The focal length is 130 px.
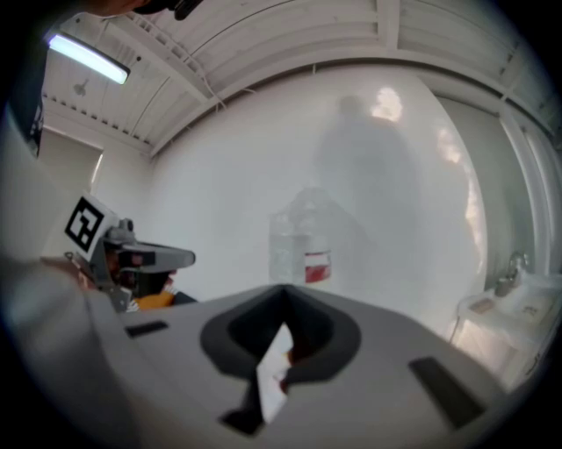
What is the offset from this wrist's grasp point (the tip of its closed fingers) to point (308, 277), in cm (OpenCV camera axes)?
(8.4, 12.7, 29.4)

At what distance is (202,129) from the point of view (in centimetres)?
131.8

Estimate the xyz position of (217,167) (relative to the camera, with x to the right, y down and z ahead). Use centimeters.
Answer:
(-58.0, -46.2, 102.5)

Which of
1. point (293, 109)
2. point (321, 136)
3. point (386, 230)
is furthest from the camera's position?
point (293, 109)

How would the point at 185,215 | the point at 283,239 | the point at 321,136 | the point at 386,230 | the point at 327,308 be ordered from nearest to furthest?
1. the point at 327,308
2. the point at 283,239
3. the point at 386,230
4. the point at 321,136
5. the point at 185,215

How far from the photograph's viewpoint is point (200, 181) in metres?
1.089

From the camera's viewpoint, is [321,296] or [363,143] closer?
[321,296]

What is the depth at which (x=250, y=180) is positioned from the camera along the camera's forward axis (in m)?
0.861

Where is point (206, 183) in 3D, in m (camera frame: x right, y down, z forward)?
(-0.685, -0.332, 1.045)

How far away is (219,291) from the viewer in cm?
83.2

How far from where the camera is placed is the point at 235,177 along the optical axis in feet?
3.018

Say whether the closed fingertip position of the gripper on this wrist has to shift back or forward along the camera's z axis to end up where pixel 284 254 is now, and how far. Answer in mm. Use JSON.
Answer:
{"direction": "forward", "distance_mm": 325}

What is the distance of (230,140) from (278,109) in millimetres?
500

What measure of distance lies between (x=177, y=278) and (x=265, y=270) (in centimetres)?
104.5

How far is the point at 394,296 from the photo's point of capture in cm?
47.0

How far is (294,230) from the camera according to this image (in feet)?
1.423

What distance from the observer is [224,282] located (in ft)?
2.700

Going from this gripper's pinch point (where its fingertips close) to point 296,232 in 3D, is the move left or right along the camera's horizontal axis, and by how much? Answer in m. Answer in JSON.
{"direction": "right", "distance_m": 0.046}

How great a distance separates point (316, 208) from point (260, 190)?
0.484 meters

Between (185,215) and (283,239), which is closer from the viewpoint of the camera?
(283,239)

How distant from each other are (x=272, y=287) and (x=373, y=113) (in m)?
1.085

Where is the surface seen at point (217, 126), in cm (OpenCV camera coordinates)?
(-74.1, -104.6, 118.4)

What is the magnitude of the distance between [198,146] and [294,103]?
3.800 ft

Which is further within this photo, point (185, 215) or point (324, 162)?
point (185, 215)

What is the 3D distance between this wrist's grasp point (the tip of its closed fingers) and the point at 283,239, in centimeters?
33.4

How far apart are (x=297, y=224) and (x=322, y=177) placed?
39.0 cm

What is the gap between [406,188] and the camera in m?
0.518
